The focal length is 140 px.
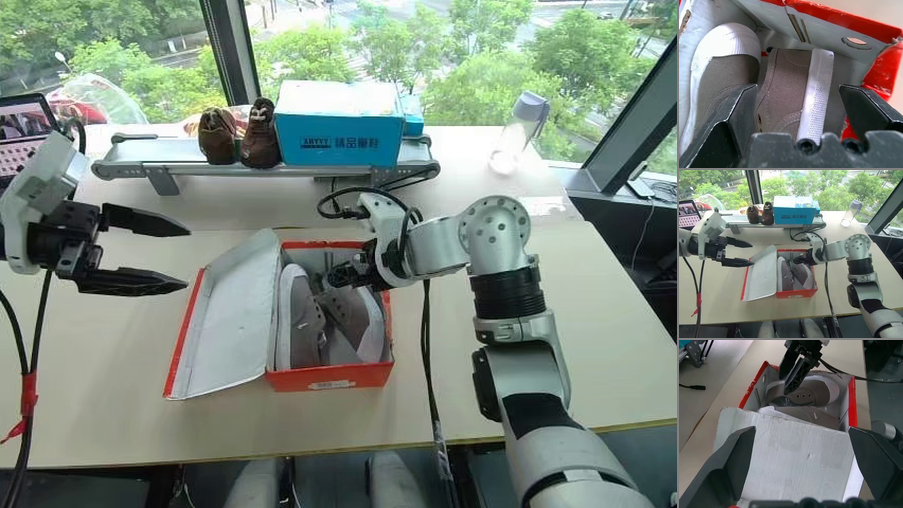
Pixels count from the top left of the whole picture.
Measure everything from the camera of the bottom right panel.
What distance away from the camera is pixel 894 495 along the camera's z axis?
63 mm

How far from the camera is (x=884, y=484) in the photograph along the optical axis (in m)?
0.066

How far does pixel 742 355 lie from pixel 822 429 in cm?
37.1

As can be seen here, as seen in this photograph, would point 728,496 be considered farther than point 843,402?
No

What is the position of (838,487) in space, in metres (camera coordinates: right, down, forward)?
(0.065, 0.088, 0.188)

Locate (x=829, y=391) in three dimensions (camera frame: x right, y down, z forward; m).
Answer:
(0.082, -0.070, 0.295)

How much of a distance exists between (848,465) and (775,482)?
0.341ft

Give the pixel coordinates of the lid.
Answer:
(795, 459)

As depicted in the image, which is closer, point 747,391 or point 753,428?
point 753,428

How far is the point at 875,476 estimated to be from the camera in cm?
7.3

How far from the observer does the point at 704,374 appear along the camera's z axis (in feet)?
1.196

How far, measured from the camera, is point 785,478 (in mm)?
192

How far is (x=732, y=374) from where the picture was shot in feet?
1.183

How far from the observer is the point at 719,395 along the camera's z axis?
31.6 cm

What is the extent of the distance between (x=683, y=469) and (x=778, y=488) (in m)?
0.175

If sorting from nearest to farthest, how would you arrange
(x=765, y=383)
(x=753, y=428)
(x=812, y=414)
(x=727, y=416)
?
(x=753, y=428) → (x=727, y=416) → (x=812, y=414) → (x=765, y=383)

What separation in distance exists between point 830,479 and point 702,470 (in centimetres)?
16.8

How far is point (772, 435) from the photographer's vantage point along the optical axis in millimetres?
190
